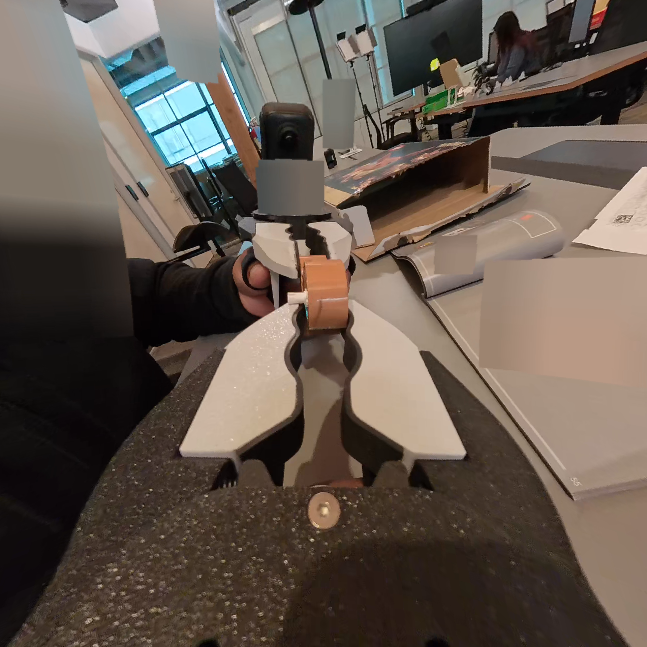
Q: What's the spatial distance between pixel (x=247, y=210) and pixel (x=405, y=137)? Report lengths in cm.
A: 309.1cm
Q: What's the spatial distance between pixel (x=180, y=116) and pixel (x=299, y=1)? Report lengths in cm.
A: 336.1cm
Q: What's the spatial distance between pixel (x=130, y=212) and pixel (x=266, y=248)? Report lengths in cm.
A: 342.8cm
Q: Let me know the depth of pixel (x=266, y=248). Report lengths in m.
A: 0.172m
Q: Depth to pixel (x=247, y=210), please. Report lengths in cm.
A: 212.3cm
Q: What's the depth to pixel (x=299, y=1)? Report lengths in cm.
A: 241.8cm
